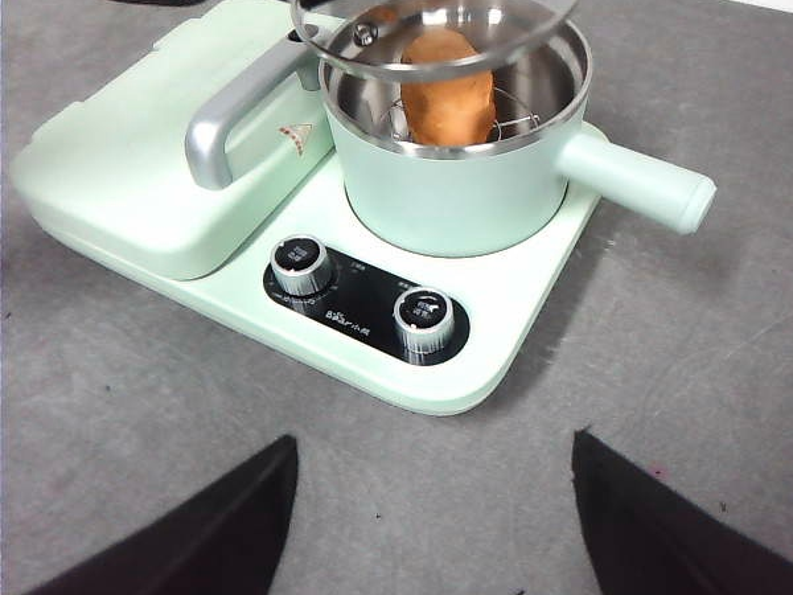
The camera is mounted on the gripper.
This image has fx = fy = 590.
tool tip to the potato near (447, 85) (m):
0.260
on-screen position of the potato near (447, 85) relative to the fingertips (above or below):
above
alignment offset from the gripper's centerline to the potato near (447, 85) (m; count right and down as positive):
[0.007, -0.069]
